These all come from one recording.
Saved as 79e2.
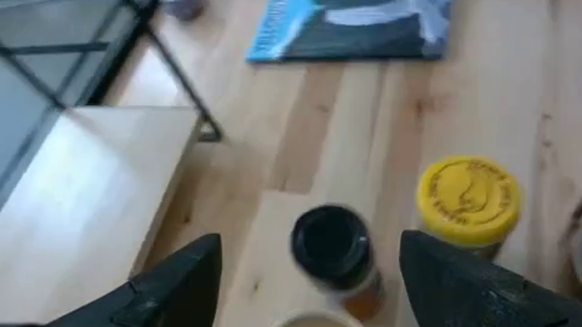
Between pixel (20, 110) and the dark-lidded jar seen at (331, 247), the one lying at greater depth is pixel (20, 110).
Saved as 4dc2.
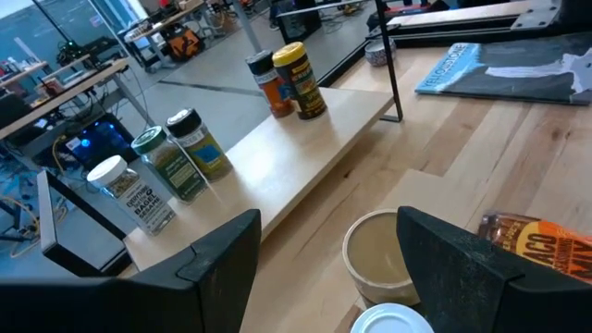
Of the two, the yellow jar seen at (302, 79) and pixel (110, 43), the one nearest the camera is the yellow jar seen at (302, 79).
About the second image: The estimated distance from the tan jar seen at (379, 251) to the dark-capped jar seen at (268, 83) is 14.2 in.
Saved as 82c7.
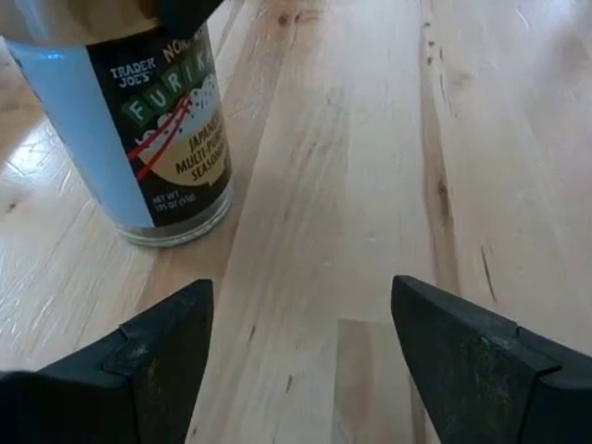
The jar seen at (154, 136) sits 4.9 in from the camera.
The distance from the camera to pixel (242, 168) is 7.7 in.
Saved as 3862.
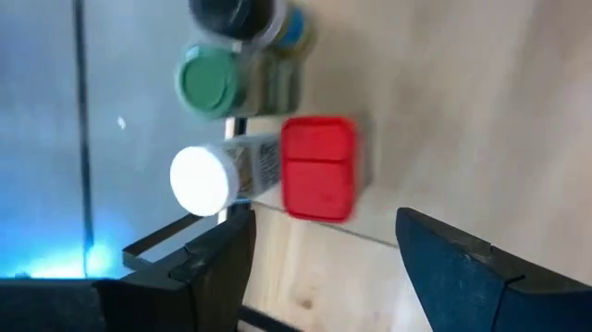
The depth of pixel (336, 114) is 10.6 in.
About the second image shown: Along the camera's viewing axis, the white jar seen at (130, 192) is 14.6 in out.
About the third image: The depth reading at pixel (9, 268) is 6.2 in.
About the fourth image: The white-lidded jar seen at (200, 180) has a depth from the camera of 7.0 in.
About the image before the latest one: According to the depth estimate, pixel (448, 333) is 3.2 in from the camera.
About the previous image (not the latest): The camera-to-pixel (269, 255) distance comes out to 6.4 in.
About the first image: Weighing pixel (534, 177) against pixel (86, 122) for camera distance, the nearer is pixel (534, 177).
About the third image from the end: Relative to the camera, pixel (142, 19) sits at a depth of 208.8 in.
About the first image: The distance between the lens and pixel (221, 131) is 16.7 in.
